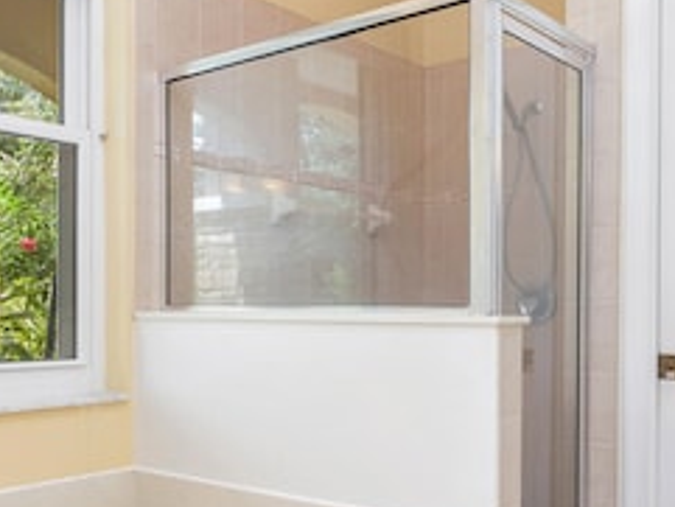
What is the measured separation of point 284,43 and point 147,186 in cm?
54

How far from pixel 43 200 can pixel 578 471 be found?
1585mm

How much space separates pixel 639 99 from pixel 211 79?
1.11 metres

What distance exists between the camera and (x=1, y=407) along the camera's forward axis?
207 centimetres

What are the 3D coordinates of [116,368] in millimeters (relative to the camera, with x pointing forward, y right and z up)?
(2383, -618, -319)

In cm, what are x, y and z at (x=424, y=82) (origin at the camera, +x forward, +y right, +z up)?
(219, 20, 40)

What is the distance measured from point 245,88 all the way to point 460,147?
67 centimetres

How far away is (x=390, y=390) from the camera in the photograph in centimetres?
196

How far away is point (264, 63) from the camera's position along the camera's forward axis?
238 cm

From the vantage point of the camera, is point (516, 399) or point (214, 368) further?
point (214, 368)

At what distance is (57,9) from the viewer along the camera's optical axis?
238 centimetres

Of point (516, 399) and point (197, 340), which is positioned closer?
point (516, 399)

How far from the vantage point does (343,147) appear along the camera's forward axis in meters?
2.39

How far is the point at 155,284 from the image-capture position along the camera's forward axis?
245 cm

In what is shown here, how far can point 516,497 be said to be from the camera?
6.17ft

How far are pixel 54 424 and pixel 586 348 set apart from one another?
1.41 metres

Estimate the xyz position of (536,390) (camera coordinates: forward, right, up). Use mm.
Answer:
(2138, 463, -330)

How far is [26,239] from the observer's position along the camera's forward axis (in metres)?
2.26

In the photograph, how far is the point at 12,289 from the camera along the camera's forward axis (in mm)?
2209

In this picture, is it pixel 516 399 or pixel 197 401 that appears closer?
pixel 516 399

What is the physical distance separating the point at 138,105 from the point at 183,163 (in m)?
0.20
